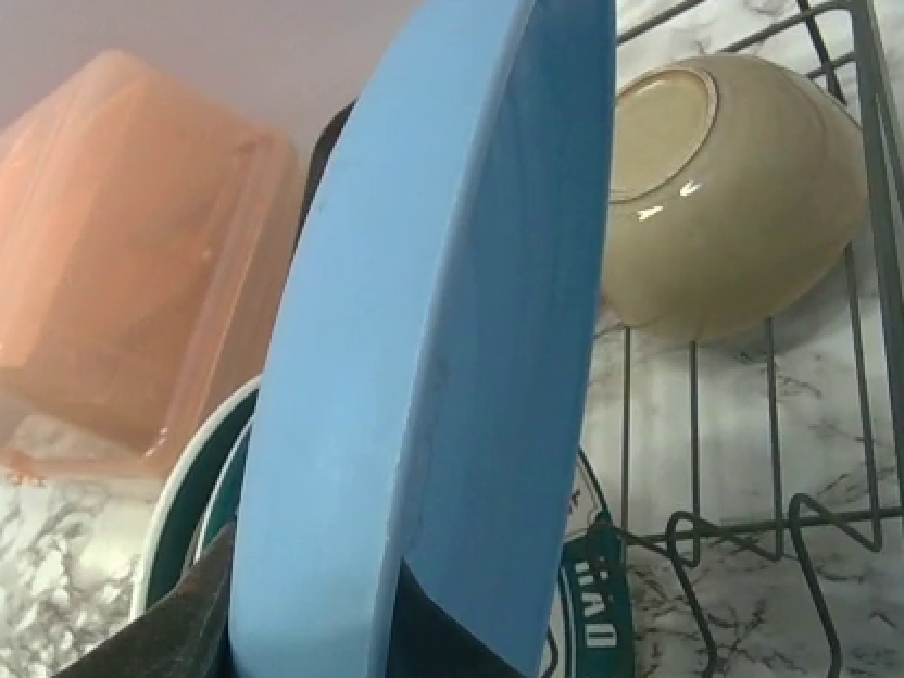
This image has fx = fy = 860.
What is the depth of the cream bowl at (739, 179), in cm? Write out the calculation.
True size ≈ 10.0 cm
Edge pixels: (727, 335), (748, 58)
Size in pixels = sqrt((748 - 727)^2 + (335 - 58)^2) = 278 px
Depth = focal length * true size / size in pixels = 860 * 10.0 / 278 = 30.9 cm
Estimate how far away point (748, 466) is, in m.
0.332
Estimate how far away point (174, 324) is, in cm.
44.0
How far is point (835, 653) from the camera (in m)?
0.287
